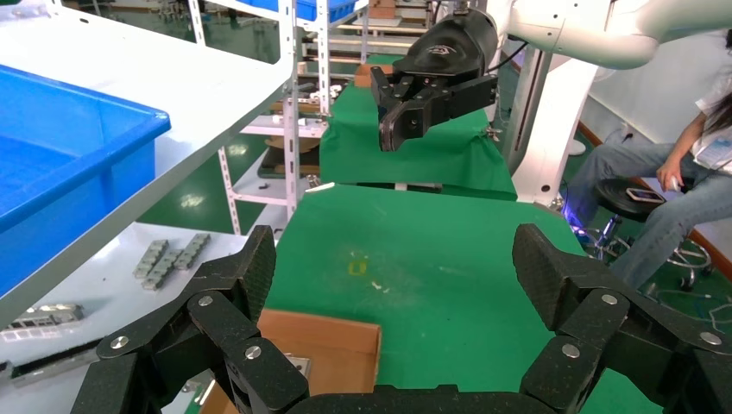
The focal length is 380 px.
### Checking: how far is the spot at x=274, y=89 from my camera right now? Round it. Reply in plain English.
I'd estimate 62 cm.

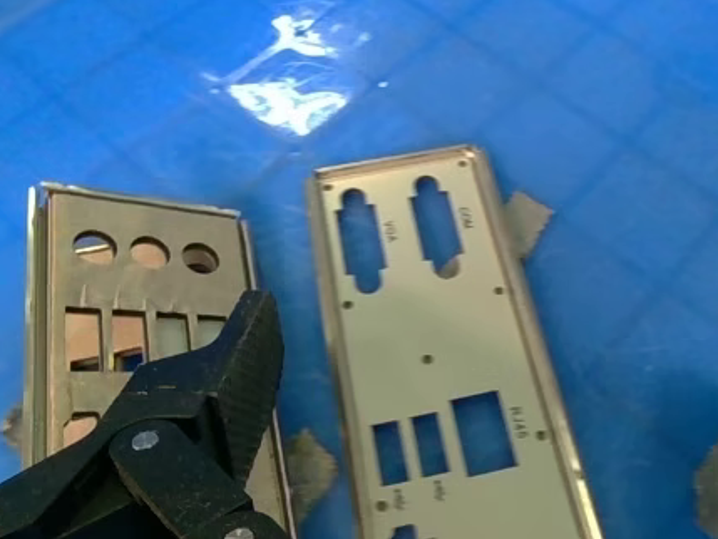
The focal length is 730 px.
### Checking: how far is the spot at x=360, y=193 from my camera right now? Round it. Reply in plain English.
I'd estimate 19 cm.

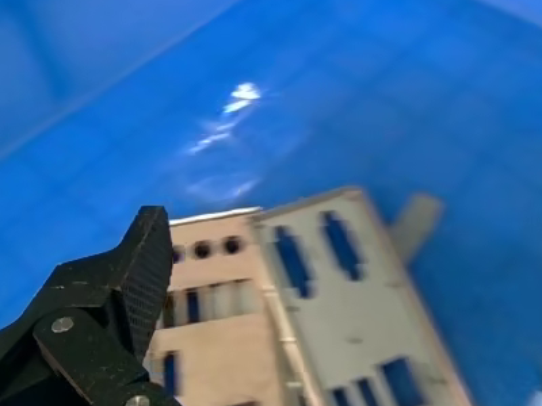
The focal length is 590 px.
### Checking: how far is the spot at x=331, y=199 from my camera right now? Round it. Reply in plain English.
I'd estimate 23 cm.

